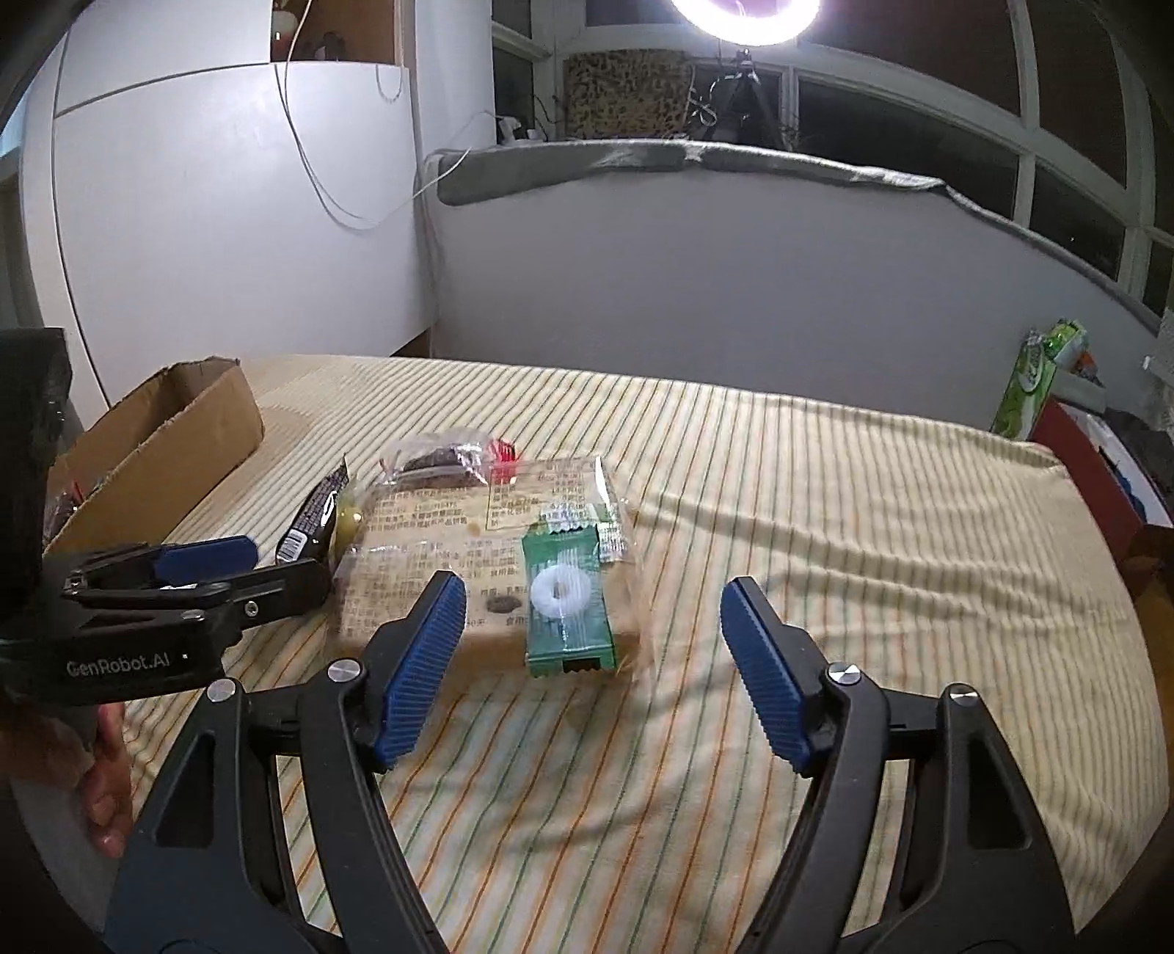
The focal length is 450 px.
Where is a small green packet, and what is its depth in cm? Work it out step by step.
Position in the image: (569, 634)
Edges: (529, 602), (602, 597)
Apparent size = sqrt((602 - 529)**2 + (602 - 597)**2) = 73 px
Actual size ~ 2.1 cm
Depth = focal length * actual size / apparent size = 450 * 2.1 / 73 = 12.9 cm
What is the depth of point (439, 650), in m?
0.091
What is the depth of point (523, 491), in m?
0.166
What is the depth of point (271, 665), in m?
0.140
